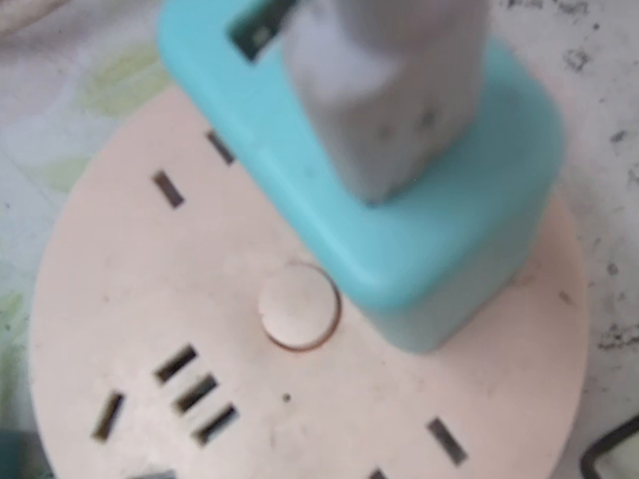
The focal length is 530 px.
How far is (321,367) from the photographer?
0.090 meters

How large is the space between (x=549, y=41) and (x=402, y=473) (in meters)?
0.107

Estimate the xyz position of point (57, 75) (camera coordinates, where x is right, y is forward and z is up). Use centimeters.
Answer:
(-6.7, 15.9, 3.8)

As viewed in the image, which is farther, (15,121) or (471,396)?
(15,121)

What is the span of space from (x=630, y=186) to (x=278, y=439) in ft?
0.316

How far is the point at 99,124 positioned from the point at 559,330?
123mm

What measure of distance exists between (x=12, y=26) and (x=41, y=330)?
8.8 cm

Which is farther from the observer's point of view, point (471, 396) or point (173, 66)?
point (471, 396)

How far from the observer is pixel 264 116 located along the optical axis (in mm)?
54

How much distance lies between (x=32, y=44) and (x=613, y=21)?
0.151 metres

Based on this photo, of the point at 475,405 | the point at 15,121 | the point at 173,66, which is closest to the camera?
the point at 173,66

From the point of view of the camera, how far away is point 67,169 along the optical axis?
14.9cm

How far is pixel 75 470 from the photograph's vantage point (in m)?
0.092

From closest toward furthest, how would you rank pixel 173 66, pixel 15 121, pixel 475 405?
pixel 173 66 → pixel 475 405 → pixel 15 121

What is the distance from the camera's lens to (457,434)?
0.082 meters

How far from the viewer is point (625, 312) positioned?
0.111 metres

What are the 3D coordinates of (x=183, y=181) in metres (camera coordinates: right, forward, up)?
(-0.024, 0.106, 0.009)

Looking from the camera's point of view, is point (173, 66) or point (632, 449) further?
point (632, 449)

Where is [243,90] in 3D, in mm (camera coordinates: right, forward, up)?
(-7, 56, 13)

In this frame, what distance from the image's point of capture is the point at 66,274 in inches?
4.11

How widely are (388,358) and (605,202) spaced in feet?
0.226

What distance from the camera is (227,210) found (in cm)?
10.2

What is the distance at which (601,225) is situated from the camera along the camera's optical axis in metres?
0.118
